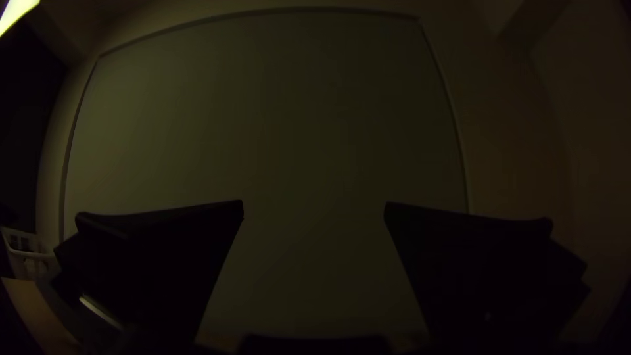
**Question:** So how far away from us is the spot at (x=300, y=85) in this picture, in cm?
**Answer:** 76.4 cm

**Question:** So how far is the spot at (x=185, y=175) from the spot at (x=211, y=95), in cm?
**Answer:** 30.3 cm

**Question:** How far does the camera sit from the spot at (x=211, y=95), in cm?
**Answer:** 74.8 cm

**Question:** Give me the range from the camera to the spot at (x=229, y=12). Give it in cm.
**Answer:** 88.5 cm

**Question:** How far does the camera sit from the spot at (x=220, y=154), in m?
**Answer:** 0.678 m

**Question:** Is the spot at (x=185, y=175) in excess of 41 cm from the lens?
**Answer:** yep

